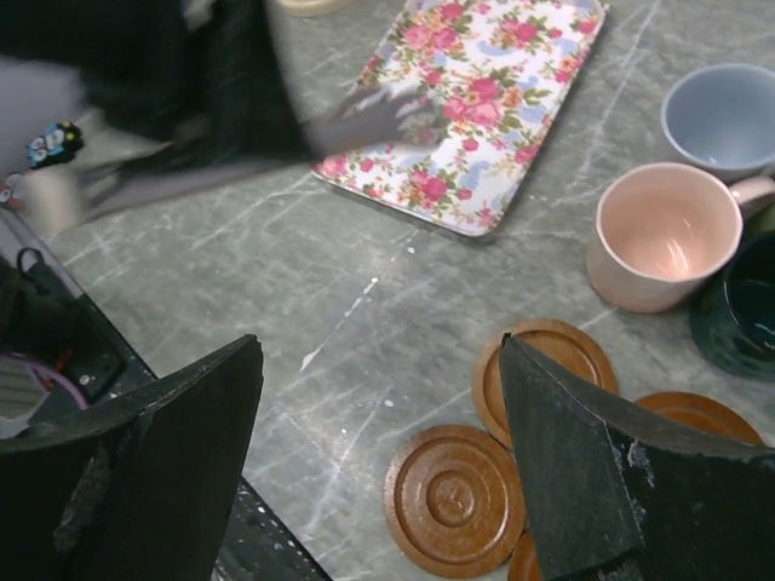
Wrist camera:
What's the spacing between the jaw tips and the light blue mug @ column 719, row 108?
About 35.6 centimeters from the light blue mug @ column 719, row 108.
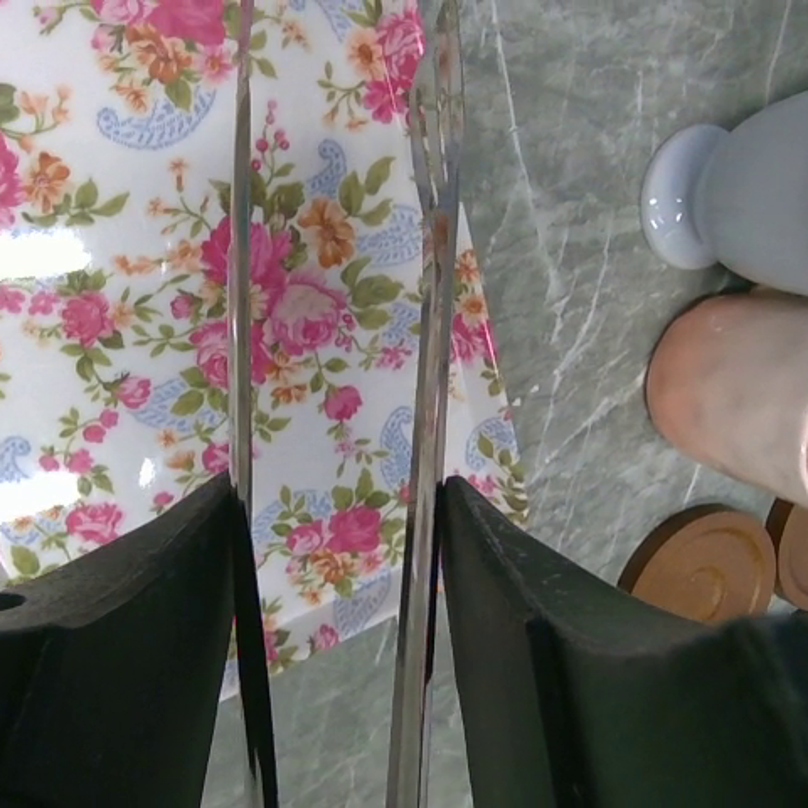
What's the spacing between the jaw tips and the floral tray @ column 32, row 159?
About 15.2 centimeters from the floral tray @ column 32, row 159.
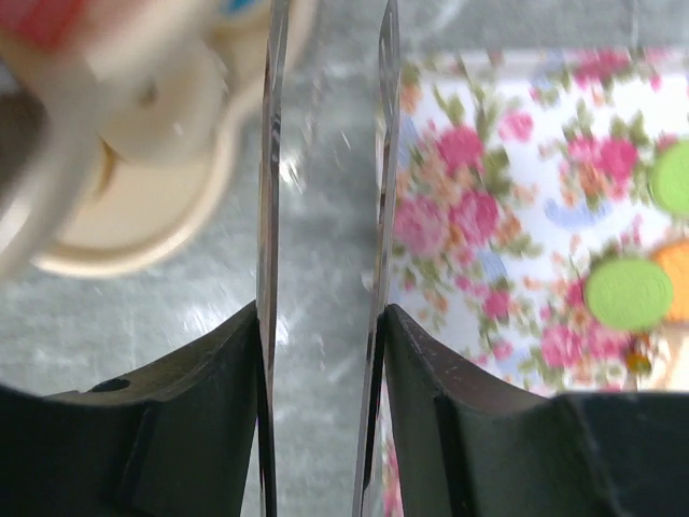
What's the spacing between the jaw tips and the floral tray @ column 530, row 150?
About 16.4 centimeters from the floral tray @ column 530, row 150.
